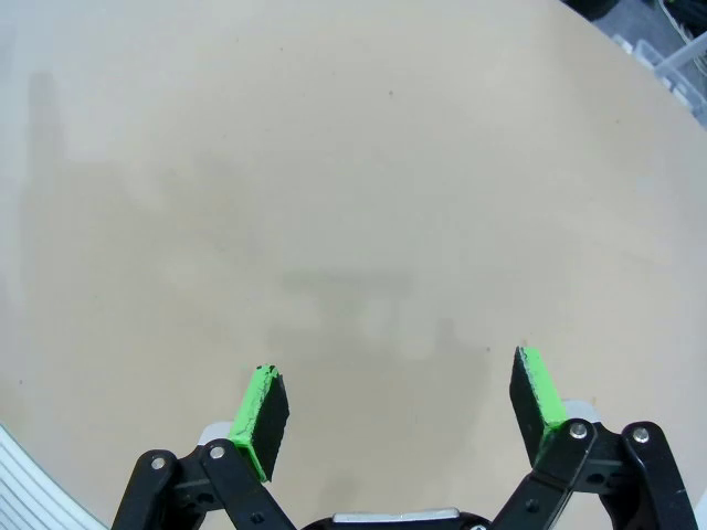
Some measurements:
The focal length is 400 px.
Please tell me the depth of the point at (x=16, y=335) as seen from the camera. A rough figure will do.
22 cm
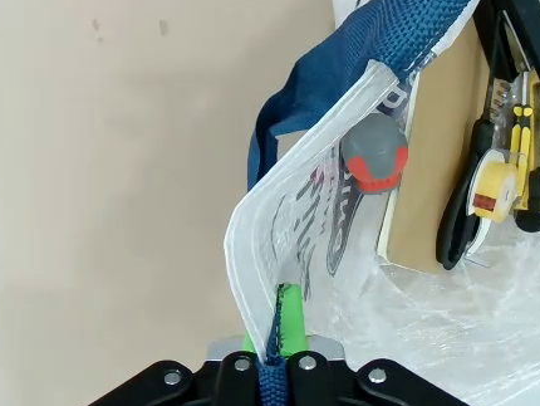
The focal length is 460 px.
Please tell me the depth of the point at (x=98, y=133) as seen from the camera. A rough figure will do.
35 cm
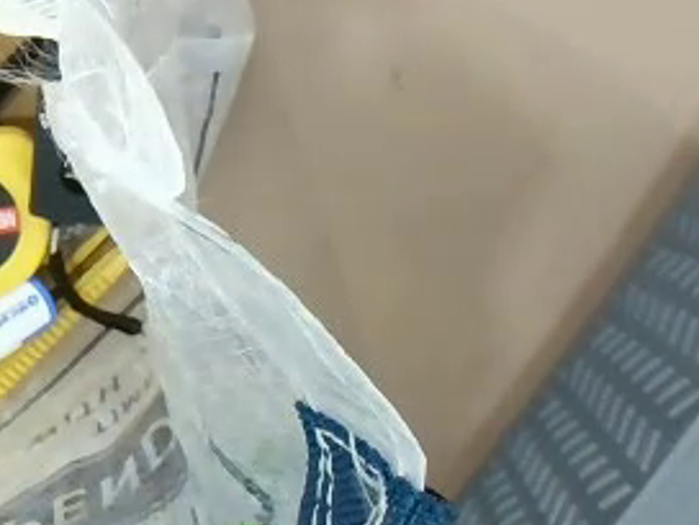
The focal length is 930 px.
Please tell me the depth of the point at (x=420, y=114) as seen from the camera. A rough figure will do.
35 cm
